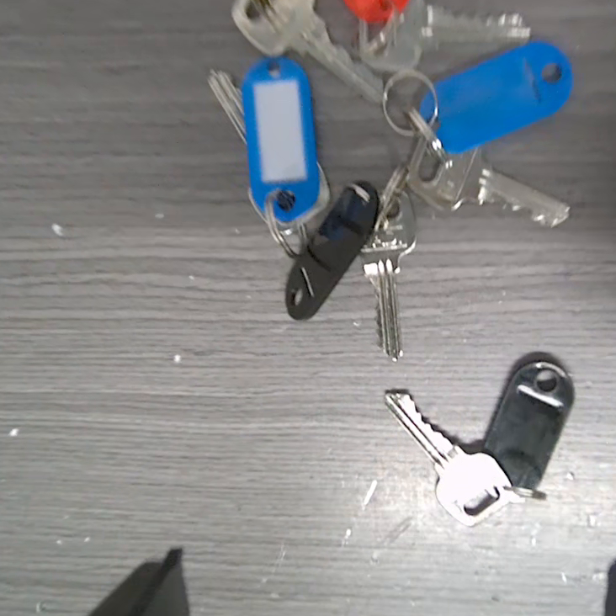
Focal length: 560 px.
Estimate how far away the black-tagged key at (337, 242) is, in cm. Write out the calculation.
Real size ≈ 4.7 cm
Endpoints: (289, 315), (374, 188)
Apparent size = √((374 - 289)² + (315 - 188)²) = 153 px
Depth = focal length · real size / apparent size = 560 · 4.7 / 153 = 17.2 cm
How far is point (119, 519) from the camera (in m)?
0.208
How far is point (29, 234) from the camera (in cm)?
19.6
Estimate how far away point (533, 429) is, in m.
0.190
